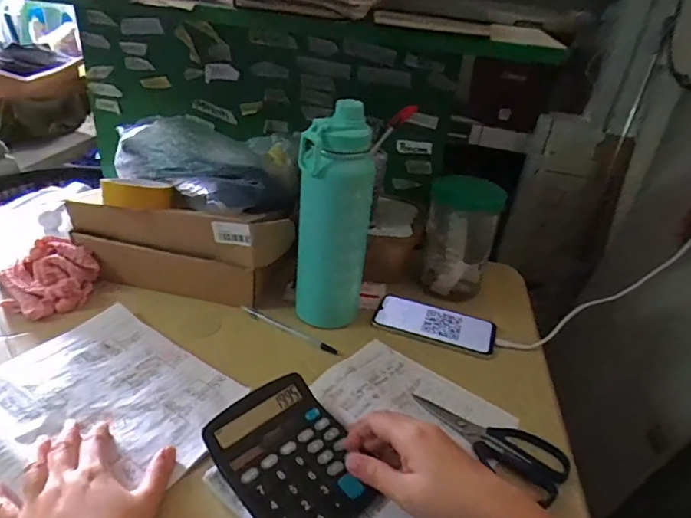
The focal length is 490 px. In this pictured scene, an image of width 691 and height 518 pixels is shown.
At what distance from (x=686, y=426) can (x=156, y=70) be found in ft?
4.59

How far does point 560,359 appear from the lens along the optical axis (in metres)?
1.32

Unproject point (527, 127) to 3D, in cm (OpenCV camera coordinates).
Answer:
(60.5, -43.8, 162.9)

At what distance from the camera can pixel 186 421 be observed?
0.50 meters

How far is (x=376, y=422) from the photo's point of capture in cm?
42.1

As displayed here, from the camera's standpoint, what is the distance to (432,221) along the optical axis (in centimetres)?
69.4

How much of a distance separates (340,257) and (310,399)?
171 millimetres

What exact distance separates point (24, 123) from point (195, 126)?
2.850 ft

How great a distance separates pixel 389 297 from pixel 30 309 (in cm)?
45.9

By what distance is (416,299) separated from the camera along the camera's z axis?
2.398ft

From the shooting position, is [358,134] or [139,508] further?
[358,134]

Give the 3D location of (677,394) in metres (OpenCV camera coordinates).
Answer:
(0.792, 0.323, 1.168)

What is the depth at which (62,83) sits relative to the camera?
1.37m

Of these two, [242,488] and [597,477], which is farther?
[597,477]

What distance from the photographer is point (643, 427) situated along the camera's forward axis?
1304 millimetres

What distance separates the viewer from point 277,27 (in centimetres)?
70.7

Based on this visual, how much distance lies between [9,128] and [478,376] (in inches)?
56.05

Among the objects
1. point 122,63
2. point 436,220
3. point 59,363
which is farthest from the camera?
point 122,63

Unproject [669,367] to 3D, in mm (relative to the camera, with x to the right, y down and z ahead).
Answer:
(754, 253, 1141)

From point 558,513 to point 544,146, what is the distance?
1.38 metres

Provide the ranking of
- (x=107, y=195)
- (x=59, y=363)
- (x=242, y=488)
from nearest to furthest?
(x=242, y=488) < (x=59, y=363) < (x=107, y=195)

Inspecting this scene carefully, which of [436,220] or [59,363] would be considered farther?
[436,220]

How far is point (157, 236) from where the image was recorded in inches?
24.76
